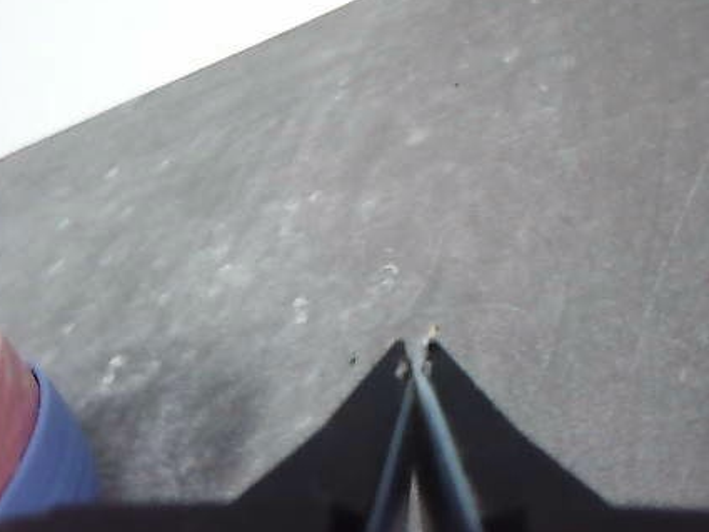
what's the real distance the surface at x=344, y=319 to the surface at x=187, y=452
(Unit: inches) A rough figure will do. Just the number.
4
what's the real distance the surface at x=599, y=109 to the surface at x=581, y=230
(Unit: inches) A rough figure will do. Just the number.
4
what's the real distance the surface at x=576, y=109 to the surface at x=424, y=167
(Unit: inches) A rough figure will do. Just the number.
4
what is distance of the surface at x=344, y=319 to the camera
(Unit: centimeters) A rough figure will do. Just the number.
37
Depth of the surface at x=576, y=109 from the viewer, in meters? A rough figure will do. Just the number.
0.40
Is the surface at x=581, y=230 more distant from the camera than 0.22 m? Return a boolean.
True
